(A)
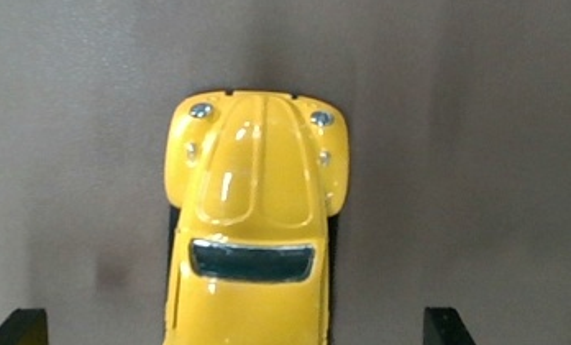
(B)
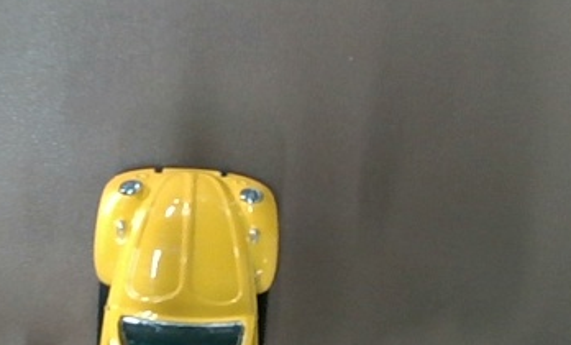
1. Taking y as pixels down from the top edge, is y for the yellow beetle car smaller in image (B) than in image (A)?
no
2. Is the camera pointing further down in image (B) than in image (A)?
no
